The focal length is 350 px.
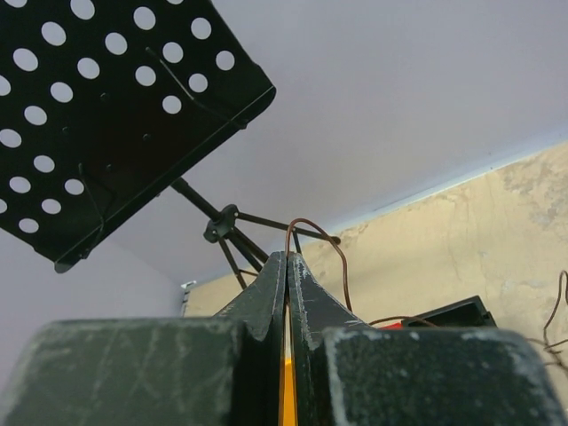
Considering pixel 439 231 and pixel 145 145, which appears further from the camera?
pixel 439 231

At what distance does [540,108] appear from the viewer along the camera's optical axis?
0.65 meters

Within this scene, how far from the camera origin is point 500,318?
1.764 feet

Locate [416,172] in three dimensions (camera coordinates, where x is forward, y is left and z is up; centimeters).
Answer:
(75.7, -27.3, 9.9)

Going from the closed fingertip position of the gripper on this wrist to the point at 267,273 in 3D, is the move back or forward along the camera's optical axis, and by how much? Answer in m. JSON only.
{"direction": "back", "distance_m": 0.036}

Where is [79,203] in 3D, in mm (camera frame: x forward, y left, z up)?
(467, 285, 20)

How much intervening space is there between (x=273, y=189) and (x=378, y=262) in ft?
0.93

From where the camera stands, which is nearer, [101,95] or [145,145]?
[101,95]

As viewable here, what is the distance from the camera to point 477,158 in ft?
2.38

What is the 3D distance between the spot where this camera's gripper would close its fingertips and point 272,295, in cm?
5.5

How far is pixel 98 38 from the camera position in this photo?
0.38 meters

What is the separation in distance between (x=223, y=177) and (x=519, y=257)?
0.59 m

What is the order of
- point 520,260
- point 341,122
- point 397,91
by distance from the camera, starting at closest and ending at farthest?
point 520,260 → point 397,91 → point 341,122

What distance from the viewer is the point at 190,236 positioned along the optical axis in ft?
3.08

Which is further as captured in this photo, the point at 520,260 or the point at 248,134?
the point at 248,134

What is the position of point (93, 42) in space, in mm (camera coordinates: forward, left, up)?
(379, 217, 194)

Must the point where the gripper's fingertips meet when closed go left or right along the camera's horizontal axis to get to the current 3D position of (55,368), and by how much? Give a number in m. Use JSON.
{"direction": "left", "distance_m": 0.020}

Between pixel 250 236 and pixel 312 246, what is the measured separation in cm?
16.9

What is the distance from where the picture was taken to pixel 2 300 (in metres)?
0.69

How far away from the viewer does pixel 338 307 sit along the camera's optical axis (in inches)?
3.44

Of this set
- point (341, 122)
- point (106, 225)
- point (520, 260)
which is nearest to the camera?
point (106, 225)

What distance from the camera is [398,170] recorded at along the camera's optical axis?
2.478ft

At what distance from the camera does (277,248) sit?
3.061ft

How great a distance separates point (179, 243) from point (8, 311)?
393 millimetres

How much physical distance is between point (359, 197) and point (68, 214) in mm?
577

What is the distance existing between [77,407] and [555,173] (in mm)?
783

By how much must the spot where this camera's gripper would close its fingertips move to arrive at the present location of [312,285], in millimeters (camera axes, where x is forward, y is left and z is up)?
(-47, -8, -2)
